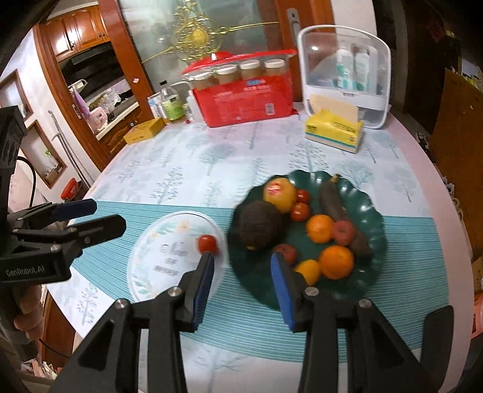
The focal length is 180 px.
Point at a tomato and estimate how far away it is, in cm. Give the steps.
Location: (207, 243)
Opposite edges: (197, 244), (217, 244)
Apparent size = 217 - 197 = 20 px
Actual size: about 3.0 cm
Distance = focal length * actual size / apparent size = 180 * 3.0 / 20 = 27.0 cm
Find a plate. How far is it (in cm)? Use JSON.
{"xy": [374, 217], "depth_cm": 23.1}
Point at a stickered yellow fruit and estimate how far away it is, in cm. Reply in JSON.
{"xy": [278, 191], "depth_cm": 26.5}
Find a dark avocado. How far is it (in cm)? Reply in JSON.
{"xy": [260, 223], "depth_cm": 23.4}
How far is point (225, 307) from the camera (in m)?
0.228
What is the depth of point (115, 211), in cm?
41.7
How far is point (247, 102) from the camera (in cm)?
47.4
